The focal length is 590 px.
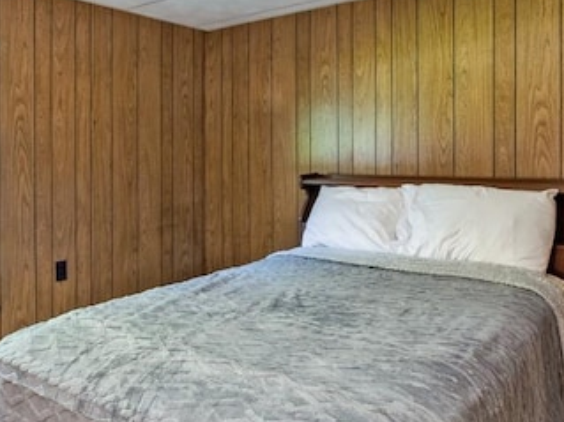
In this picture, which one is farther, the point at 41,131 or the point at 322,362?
the point at 41,131

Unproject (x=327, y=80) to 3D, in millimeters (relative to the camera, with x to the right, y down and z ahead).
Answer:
(284, -820, 3687)

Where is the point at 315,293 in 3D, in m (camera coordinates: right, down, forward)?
(0.13, 0.32, 2.26)

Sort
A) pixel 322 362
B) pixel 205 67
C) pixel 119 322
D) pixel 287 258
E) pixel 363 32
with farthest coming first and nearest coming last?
pixel 205 67 > pixel 363 32 > pixel 287 258 > pixel 119 322 > pixel 322 362

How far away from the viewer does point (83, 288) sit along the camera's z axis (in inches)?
139

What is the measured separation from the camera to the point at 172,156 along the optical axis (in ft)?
13.4

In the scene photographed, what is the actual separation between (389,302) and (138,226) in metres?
2.21

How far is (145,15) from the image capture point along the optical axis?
3.79 m

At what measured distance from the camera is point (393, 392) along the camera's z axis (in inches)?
52.7

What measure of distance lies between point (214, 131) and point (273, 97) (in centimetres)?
55

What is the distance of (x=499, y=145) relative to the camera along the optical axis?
310 centimetres

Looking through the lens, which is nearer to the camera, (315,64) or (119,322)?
(119,322)

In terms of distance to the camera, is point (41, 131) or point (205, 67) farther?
point (205, 67)

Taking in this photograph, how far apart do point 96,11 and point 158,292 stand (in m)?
2.11

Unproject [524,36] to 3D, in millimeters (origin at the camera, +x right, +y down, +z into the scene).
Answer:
(1214, -881, 3008)

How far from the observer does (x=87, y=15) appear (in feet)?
11.4

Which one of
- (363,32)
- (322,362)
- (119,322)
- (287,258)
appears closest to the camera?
(322,362)

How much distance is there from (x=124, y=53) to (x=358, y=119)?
154cm

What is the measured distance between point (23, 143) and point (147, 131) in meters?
0.90

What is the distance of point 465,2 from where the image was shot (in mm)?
3153

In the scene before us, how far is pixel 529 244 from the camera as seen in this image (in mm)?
2669

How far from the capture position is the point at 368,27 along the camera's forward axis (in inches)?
137

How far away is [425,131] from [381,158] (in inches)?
12.1
